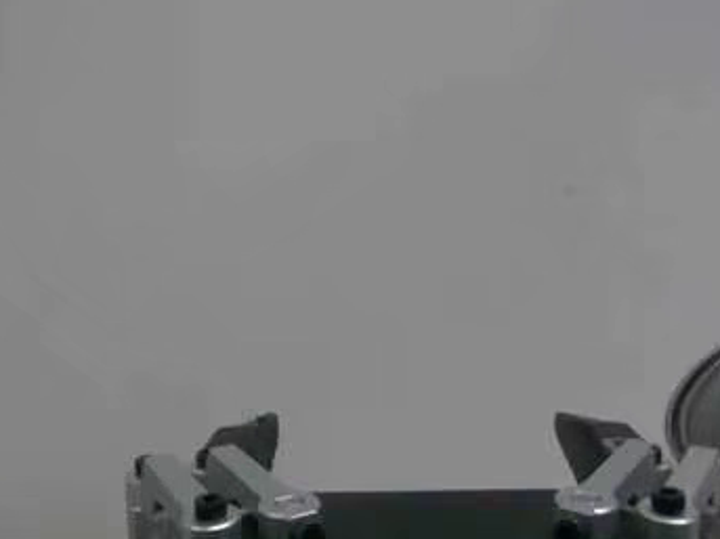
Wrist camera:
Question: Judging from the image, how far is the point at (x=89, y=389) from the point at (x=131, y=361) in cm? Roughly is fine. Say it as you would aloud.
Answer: five centimetres

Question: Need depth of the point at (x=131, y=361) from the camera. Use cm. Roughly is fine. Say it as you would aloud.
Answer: sixty-five centimetres

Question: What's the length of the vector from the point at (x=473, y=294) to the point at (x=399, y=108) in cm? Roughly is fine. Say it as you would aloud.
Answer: eighteen centimetres

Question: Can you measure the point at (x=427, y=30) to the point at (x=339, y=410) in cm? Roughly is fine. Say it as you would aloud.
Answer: thirty-five centimetres

